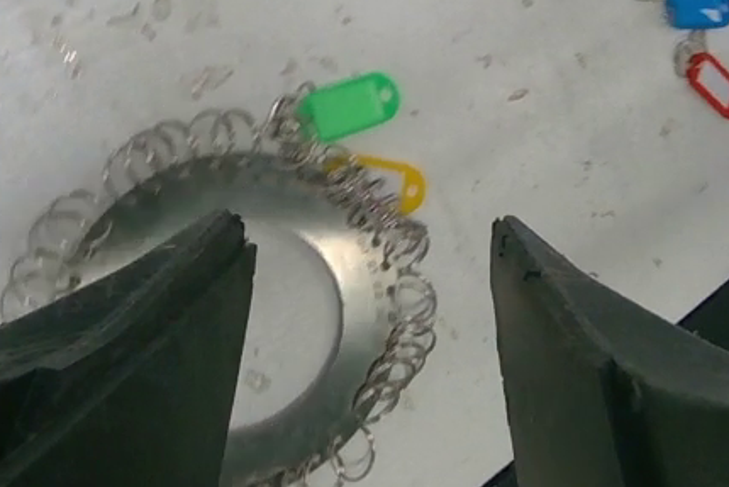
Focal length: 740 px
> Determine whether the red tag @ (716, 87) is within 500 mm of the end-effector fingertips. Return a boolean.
True
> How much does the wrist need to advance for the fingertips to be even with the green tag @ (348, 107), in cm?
12.7 cm forward.
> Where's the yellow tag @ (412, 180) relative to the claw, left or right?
Confirmed: right.
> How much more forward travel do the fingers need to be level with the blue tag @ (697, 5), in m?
Close to 0.225 m.
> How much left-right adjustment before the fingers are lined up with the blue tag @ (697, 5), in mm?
Should be 167 mm right.
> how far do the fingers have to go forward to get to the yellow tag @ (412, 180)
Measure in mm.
I'd say 113 mm.
